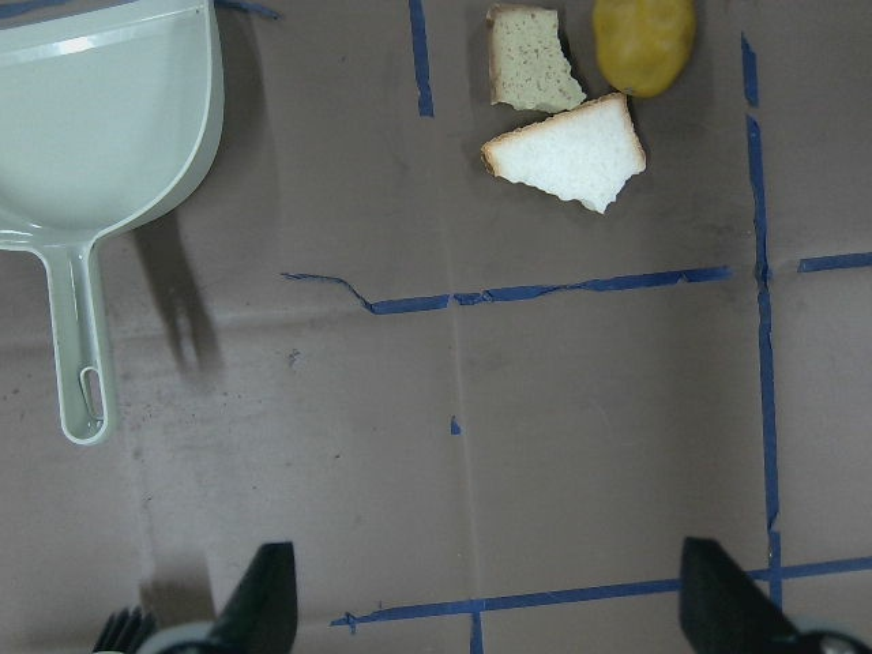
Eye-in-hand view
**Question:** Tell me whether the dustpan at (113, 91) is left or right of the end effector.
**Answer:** Should be left.

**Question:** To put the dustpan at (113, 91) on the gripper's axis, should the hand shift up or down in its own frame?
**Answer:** Shift up.

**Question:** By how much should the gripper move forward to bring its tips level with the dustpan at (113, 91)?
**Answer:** Approximately 313 mm.

